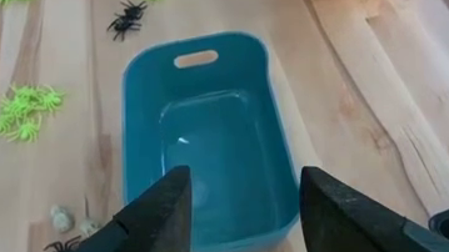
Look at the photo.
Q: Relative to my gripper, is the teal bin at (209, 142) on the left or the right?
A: Left
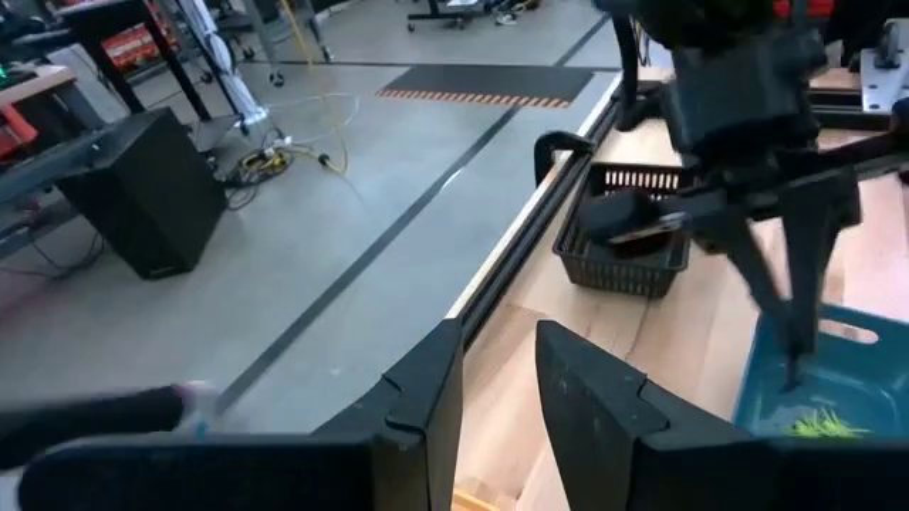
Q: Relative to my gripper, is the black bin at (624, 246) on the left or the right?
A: Right
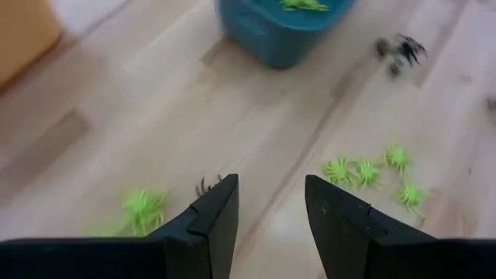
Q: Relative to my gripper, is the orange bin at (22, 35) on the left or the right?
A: Left
